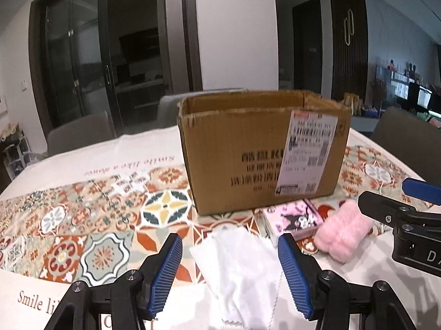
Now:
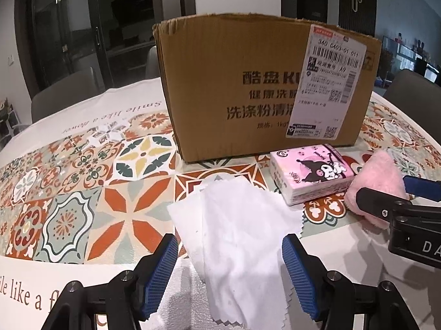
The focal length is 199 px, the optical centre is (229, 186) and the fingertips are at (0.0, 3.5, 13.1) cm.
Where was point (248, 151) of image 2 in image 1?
[247, 206]
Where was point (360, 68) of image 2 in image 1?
[332, 137]
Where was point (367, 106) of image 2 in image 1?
[342, 162]
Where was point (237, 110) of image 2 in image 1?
[238, 179]
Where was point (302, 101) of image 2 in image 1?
[286, 169]
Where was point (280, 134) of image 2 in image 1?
[270, 194]
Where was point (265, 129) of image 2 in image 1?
[259, 191]
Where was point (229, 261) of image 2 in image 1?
[233, 284]
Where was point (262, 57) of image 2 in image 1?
[255, 141]
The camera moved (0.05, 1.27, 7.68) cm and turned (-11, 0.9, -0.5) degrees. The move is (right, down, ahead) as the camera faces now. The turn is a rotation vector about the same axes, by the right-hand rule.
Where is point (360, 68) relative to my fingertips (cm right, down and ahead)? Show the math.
Same point in image 1: (332, 137)
Lens distortion: too large to triangulate
Depth ~ 14.8 cm
Right of the camera ~ 13.8 cm
Down from the camera ~ -12.5 cm
Offset = (right, down, depth) - fingertips = (13.8, -12.5, 14.8) - (0.0, 3.5, 13.1) = (13.8, -16.0, 1.7) cm
Between the fingers? no
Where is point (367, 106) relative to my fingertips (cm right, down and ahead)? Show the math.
Same point in image 1: (342, 162)
Lens distortion: too large to triangulate
Depth ~ 18.6 cm
Right of the camera ~ 16.8 cm
Down from the camera ~ -9.8 cm
Offset = (right, down, depth) - fingertips = (16.8, -9.8, 18.6) - (0.0, 3.5, 13.1) = (16.8, -13.3, 5.5) cm
Between the fingers? no
